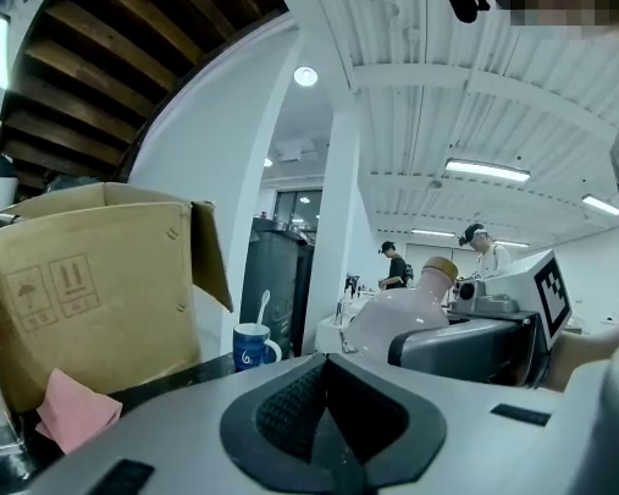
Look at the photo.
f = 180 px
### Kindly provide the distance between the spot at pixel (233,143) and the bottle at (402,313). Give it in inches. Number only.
37.1

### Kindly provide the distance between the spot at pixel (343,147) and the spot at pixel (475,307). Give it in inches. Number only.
67.3

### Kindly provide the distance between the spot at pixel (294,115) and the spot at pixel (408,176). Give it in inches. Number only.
81.8

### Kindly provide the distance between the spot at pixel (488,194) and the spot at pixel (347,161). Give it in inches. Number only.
118.3

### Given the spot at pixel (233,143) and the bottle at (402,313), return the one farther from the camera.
spot at pixel (233,143)

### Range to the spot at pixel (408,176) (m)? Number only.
2.819

